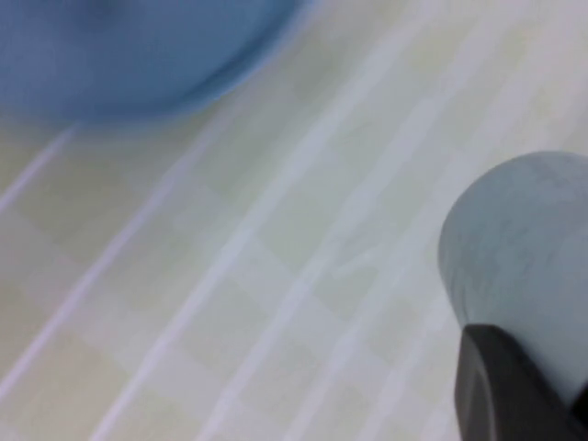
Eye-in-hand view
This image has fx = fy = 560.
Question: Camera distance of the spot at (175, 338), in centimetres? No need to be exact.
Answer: 29 centimetres

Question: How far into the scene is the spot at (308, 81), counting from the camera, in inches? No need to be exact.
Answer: 13 inches

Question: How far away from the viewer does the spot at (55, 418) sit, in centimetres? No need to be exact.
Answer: 26 centimetres

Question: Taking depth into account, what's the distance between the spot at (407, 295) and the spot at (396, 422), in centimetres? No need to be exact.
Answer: 8 centimetres

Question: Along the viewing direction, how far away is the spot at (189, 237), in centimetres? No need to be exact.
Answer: 31 centimetres

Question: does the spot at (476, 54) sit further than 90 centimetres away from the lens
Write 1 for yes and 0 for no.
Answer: 0

